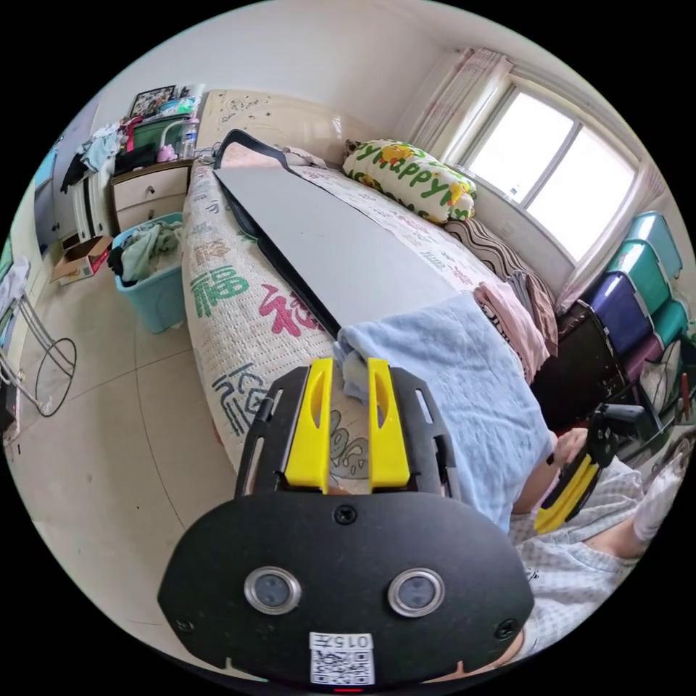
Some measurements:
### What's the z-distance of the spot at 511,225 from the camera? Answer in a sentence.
The camera is separated from the spot at 511,225 by 121cm.

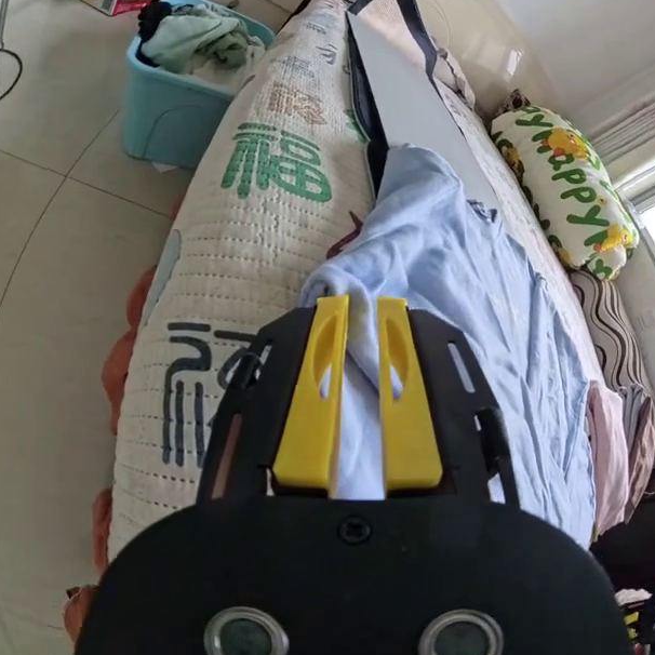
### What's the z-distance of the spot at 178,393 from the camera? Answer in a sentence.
The camera is separated from the spot at 178,393 by 15cm.

